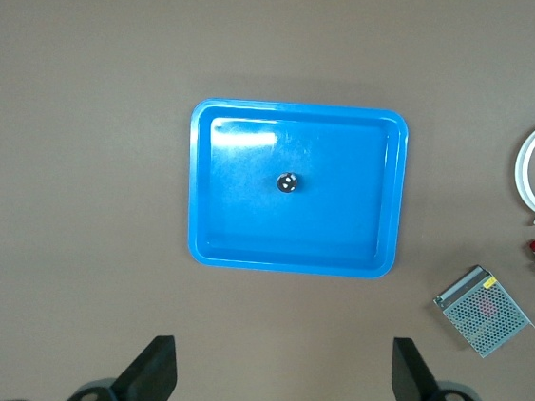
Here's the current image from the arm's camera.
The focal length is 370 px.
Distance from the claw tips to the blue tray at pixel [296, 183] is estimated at 409 millimetres.
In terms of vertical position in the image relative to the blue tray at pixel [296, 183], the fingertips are further down.
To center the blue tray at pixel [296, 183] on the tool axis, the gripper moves 6 millimetres to the left and 80 millimetres up.
